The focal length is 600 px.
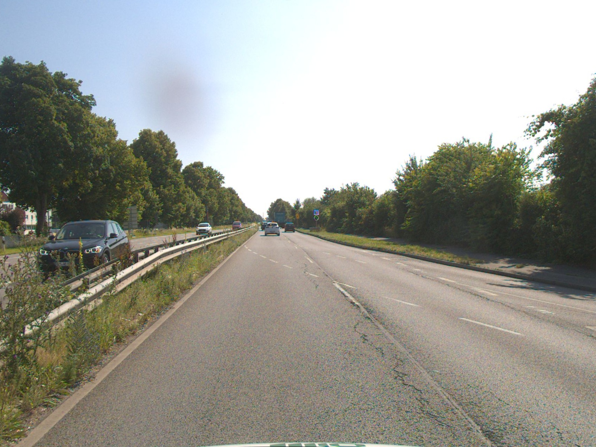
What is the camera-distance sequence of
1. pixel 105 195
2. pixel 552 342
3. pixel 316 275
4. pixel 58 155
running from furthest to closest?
pixel 105 195, pixel 58 155, pixel 316 275, pixel 552 342

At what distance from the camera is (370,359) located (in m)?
6.84

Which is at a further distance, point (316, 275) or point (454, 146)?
point (454, 146)

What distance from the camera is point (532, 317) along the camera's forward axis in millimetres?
10598

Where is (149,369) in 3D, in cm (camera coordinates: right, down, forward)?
(-153, 143, 617)

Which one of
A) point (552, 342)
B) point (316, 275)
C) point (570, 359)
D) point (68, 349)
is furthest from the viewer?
point (316, 275)

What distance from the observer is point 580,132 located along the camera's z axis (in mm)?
20377

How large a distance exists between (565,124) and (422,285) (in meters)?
9.44

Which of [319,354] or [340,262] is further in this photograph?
[340,262]

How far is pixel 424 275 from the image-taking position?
62.3 ft

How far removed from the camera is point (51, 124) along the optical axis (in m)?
53.1

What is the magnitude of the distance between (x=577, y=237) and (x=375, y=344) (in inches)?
662

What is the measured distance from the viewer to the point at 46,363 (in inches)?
210

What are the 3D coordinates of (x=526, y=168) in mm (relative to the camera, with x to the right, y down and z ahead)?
(11136, -2529, 29558)

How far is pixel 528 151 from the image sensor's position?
93.9 ft

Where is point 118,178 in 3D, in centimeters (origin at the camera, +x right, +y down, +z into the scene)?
(-2132, -505, 7090)

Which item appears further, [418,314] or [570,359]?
[418,314]

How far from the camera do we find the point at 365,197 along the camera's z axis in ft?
242

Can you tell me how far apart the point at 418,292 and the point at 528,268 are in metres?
8.83

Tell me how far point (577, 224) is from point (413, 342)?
16322 millimetres

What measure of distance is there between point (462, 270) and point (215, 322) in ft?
45.9

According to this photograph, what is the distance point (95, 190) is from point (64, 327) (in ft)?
219

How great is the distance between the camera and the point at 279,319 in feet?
31.5
